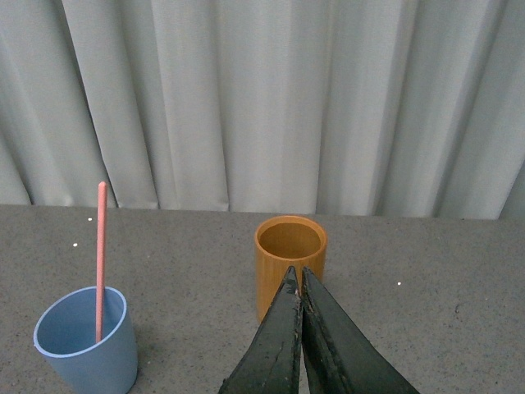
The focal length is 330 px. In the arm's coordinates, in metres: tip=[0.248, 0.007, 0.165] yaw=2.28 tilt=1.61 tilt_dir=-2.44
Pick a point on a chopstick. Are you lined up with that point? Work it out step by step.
Chopstick: at (100, 255)
Where the gripper would land if it went straight down: below the image
Offset right in the image ≈ -0.152 m
Offset up in the image ≈ 0.146 m
Image right, in the arm's axes = (cos(yaw), sin(yaw)) = (cos(2.28), sin(2.28)) = (-0.651, 0.759)
Image up, in the arm's axes = (-sin(yaw), cos(yaw)) = (-0.759, -0.651)
Move = offset right · image right + offset up · image up = -0.152 · (-0.651, 0.759) + 0.146 · (-0.759, -0.651) = (-0.012, -0.210) m
Target = tip + move = (0.248, 0.007) + (-0.012, -0.210) = (0.236, -0.203) m
Length of the move = √((-0.012)² + (-0.210)²) = 0.210 m
Lined up (within 0.02 m)? 0.210 ≥ 0.02, so no
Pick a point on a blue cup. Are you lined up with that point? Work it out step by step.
Blue cup: at (84, 341)
Where the gripper would land if it went straight down: below the image
Offset right in the image ≈ -0.199 m
Offset up in the image ≈ 0.148 m
Image right, in the arm's axes = (cos(yaw), sin(yaw)) = (cos(2.28), sin(2.28)) = (-0.651, 0.759)
Image up, in the arm's axes = (-sin(yaw), cos(yaw)) = (-0.759, -0.651)
Move = offset right · image right + offset up · image up = -0.199 · (-0.651, 0.759) + 0.148 · (-0.759, -0.651) = (0.017, -0.247) m
Target = tip + move = (0.248, 0.007) + (0.017, -0.247) = (0.265, -0.240) m
Length of the move = √(0.017² + (-0.247)²) = 0.248 m
Lined up (within 0.02 m)? 0.248 ≥ 0.02, so no
